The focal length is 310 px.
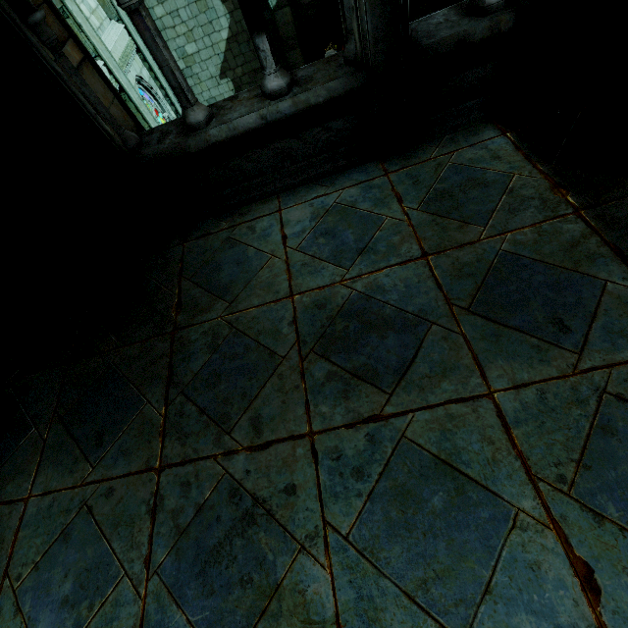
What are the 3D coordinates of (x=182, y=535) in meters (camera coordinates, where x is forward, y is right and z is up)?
(2.36, -0.99, -1.66)

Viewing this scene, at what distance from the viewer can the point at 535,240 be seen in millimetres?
2793

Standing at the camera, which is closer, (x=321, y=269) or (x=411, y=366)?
(x=411, y=366)

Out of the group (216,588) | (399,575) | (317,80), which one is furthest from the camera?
(317,80)

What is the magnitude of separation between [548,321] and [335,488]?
2042 millimetres

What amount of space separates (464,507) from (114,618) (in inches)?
99.8

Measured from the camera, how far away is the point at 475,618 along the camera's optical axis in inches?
68.3

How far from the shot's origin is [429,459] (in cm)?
217

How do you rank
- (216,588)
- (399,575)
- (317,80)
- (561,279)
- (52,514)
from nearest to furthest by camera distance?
(399,575)
(216,588)
(561,279)
(52,514)
(317,80)

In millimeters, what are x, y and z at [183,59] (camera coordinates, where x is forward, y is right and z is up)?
(11820, -4931, 9586)

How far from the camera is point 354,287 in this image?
3072mm

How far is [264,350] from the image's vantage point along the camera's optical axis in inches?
117

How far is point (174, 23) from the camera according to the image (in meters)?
11.0

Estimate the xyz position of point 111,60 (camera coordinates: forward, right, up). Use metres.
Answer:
(8.98, -5.79, 7.25)

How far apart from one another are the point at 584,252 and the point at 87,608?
4726mm

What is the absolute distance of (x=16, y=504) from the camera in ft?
9.43

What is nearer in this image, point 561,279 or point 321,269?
point 561,279

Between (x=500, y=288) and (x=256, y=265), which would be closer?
(x=500, y=288)

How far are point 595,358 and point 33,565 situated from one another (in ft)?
15.1

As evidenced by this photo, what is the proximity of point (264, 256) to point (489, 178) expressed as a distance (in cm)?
256

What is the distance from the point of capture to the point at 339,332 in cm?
287

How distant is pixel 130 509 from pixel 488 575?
8.56 feet

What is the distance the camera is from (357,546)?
2039mm
